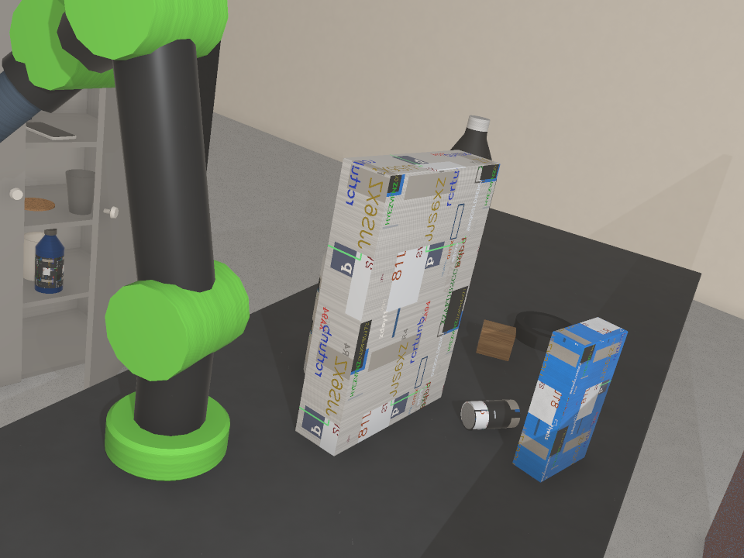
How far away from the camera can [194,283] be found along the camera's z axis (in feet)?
2.056

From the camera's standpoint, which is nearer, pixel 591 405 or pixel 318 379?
pixel 318 379

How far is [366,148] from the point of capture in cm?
485.2

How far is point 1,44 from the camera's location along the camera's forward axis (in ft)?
5.072

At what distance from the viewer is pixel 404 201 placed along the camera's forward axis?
67.4cm

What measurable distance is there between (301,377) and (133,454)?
267 mm

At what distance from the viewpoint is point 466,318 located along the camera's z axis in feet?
3.788

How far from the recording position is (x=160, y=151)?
58.9 centimetres

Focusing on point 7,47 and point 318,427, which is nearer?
point 318,427

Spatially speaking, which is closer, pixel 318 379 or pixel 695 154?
pixel 318 379

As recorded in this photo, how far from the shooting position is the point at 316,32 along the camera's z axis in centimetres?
498.7

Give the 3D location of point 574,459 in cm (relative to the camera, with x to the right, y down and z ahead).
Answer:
(22.6, 20.2, 81.6)

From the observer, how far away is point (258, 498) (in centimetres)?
66.5

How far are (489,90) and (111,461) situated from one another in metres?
3.841

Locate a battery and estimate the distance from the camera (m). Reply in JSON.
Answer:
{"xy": [490, 415], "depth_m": 0.834}

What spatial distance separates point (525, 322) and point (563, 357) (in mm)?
426

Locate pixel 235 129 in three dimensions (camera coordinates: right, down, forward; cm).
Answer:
(-99.8, -109.4, 536.0)

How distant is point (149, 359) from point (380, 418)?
0.274 meters
